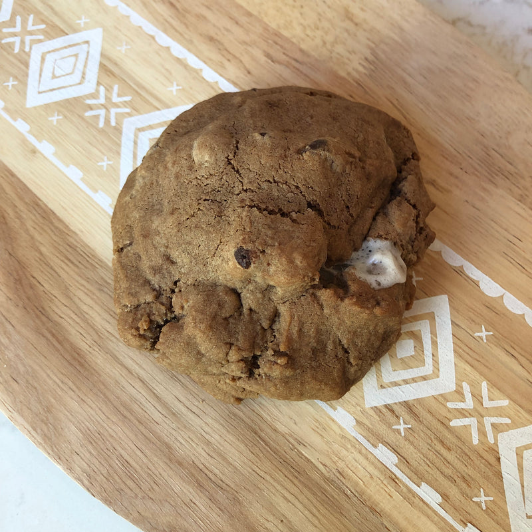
Q: distance between the white marshmallow filling located at (378, 263) and the cookie located at (271, 243)? A rough figure will do. Reply in plain English.

Looks like 36 mm.

Which would the camera see as farther away: the cookie located at (271, 243) or the spot at pixel (183, 48)? Reply in plain English.

It's the spot at pixel (183, 48).

Estimate depth: the white marshmallow filling located at (378, 263). A rough figure will do. Reply in plain English.

Close to 213 mm.

Where along the depth axis is the spot at pixel (181, 421), counting from the camera? A rough figure will do. Reply in plain English.

Its depth is about 241 mm.

camera to the spot at pixel (0, 1) distance pls
A rough figure will do. Reply in plain English.

Somewhere near 272 mm.

